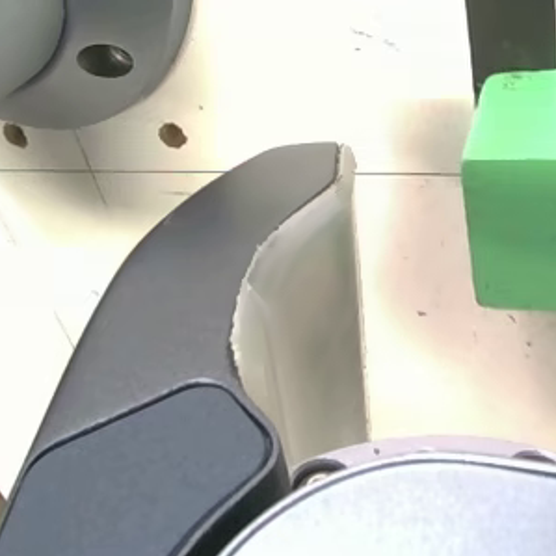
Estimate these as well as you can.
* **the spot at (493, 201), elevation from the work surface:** 0.040 meters
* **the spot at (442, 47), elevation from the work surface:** 0.000 meters
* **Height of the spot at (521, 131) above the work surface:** 0.029 meters
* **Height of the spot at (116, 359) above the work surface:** 0.118 meters
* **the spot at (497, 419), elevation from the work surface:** 0.000 meters
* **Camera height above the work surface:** 0.162 meters
